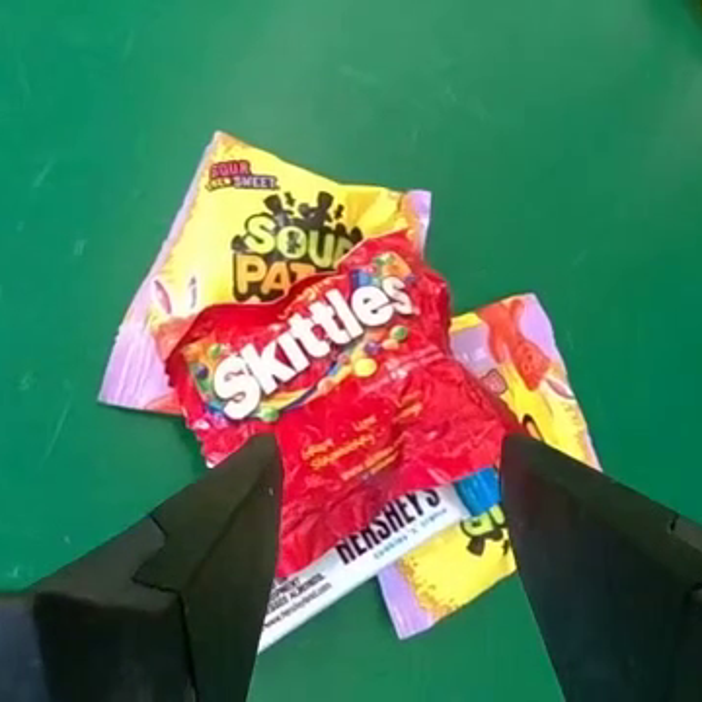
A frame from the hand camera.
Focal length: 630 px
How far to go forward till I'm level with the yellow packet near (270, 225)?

about 7.6 cm

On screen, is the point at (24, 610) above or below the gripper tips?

below

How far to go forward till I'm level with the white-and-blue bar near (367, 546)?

about 4.0 cm

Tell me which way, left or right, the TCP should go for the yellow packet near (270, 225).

left

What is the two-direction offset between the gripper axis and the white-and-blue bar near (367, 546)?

0.4 cm to the left; 4.7 cm down

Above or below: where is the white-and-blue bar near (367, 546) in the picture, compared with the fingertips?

below

